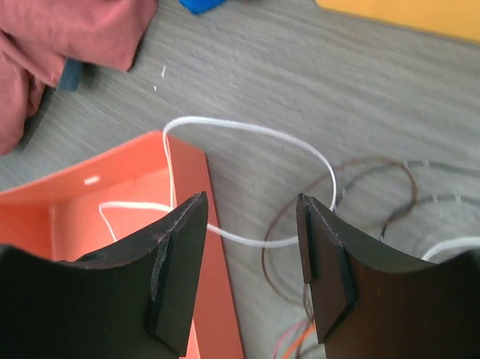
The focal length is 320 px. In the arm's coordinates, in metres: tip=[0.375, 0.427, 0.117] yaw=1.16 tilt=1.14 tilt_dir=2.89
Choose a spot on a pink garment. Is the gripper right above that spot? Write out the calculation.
Pink garment: at (56, 19)
Going straight down, the gripper lands at: (295, 217)
Error right in the image ≈ -0.189 m
Error up in the image ≈ 0.165 m
Image right, in the arm's axes = (cos(yaw), sin(yaw)) = (cos(1.16), sin(1.16)) = (0.399, 0.917)
Image up, in the arm's axes = (-sin(yaw), cos(yaw)) = (-0.917, 0.399)
Move = error right · image right + error up · image up = -0.189 · (0.399, 0.917) + 0.165 · (-0.917, 0.399) = (-0.227, -0.107) m
New position = tip + move = (0.375, 0.427) + (-0.227, -0.107) = (0.148, 0.320) m
Length of the move = √((-0.227)² + (-0.107)²) = 0.251 m
Lined up (within 0.02 m)? 0.251 ≥ 0.02, so no
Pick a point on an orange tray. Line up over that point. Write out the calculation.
Orange tray: at (51, 218)
Going straight down, the gripper lands at: (295, 217)
Error right in the image ≈ -0.247 m
Error up in the image ≈ 0.001 m
Image right, in the arm's axes = (cos(yaw), sin(yaw)) = (cos(1.16), sin(1.16)) = (0.399, 0.917)
Image up, in the arm's axes = (-sin(yaw), cos(yaw)) = (-0.917, 0.399)
Move = error right · image right + error up · image up = -0.247 · (0.399, 0.917) + 0.001 · (-0.917, 0.399) = (-0.099, -0.226) m
New position = tip + move = (0.375, 0.427) + (-0.099, -0.226) = (0.276, 0.201) m
Length of the move = √((-0.099)² + (-0.226)²) = 0.247 m
Lined up to begin with (within 0.02 m)? 0.247 ≥ 0.02, so no
